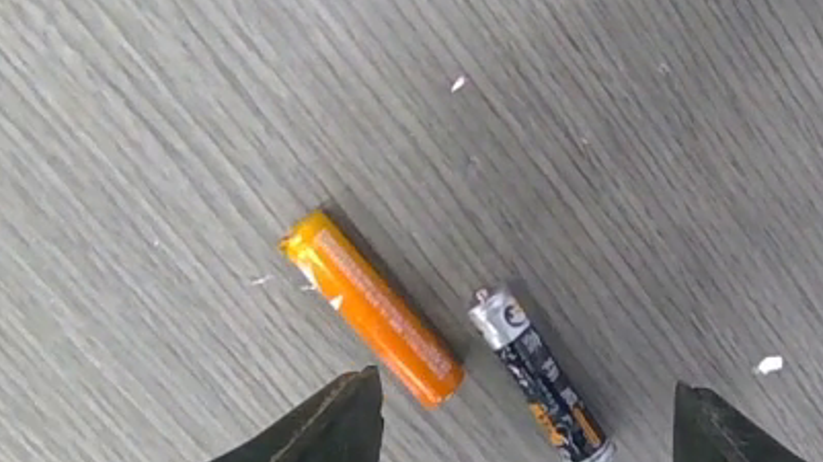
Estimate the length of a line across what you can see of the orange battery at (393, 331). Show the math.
Physical size ≈ 4.4 cm
Edges: (297, 224), (450, 395)
Apparent size = sqrt((450 - 297)^2 + (395 - 224)^2) = 229 px
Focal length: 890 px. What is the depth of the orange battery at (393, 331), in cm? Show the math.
Depth = focal length * physical size / apparent size = 890 * 4.4 / 229 = 17.1 cm
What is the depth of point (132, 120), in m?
0.165
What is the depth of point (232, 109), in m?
0.163
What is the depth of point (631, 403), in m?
0.180
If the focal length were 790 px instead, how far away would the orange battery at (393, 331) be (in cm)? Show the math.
Depth = focal length * physical size / apparent size = 790 * 4.4 / 229 = 15.2 cm
